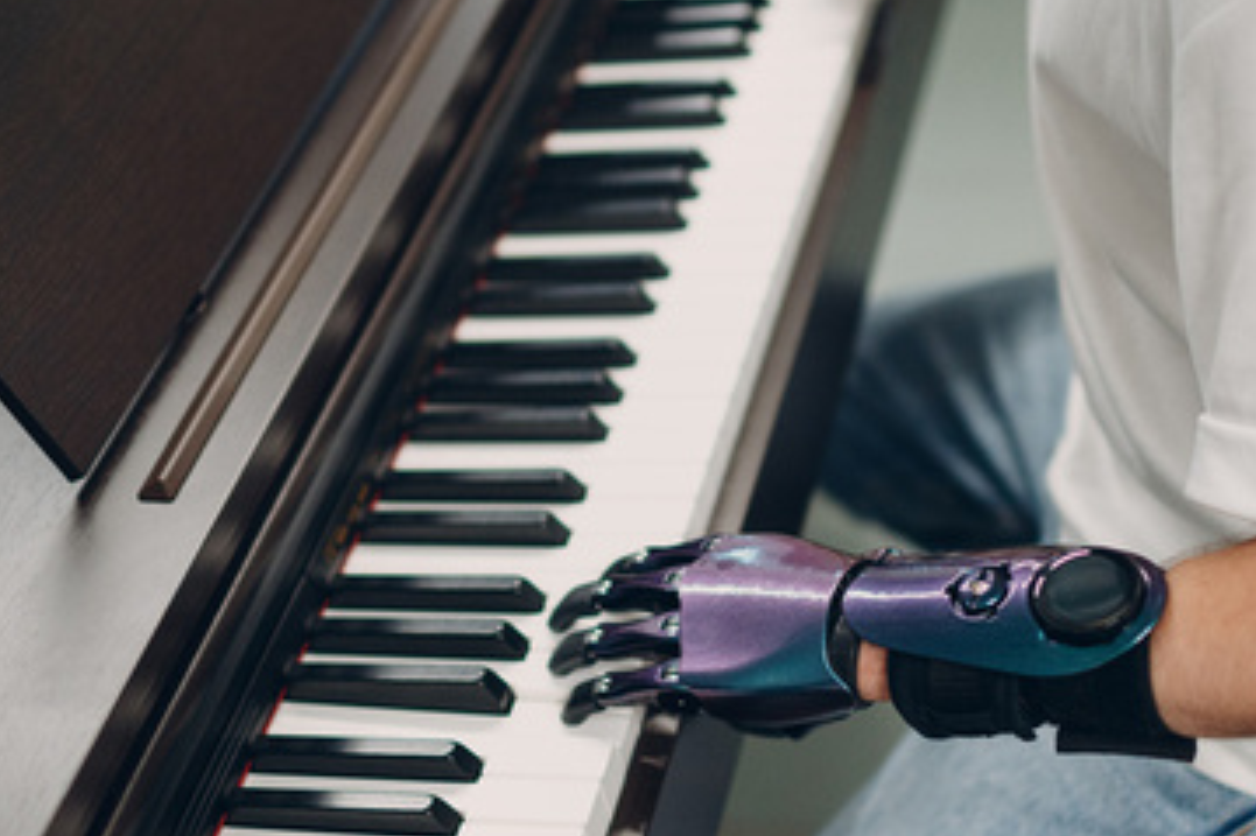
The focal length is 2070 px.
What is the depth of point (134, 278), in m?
0.828
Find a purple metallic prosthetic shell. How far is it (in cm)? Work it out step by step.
Position in the image: (1009, 606)
Edge pixels: (844, 606), (1163, 606)
Span in the image = 1163 − 844 = 319 px
Physical span ≈ 11.2 cm
Depth = focal length × physical span ÷ span in the image = 2070 × 11.2 ÷ 319 = 72.7 cm
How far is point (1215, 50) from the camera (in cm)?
60.7
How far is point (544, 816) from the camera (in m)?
0.784
